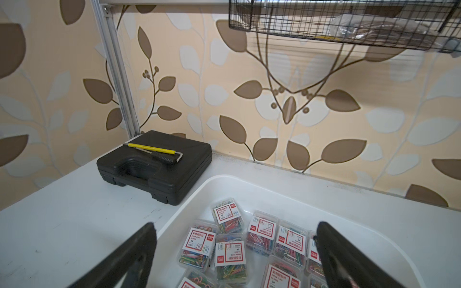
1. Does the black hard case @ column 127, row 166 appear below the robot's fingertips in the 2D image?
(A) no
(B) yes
(A)
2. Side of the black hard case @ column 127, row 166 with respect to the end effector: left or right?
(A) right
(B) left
(B)
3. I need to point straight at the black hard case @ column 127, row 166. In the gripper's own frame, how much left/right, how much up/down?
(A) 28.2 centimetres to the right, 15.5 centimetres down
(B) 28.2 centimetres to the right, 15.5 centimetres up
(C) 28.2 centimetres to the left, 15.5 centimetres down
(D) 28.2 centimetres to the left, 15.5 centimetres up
(C)
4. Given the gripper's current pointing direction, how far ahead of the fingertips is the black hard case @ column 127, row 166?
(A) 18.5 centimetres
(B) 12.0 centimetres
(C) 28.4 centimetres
(C)
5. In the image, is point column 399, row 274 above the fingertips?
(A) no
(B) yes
(A)
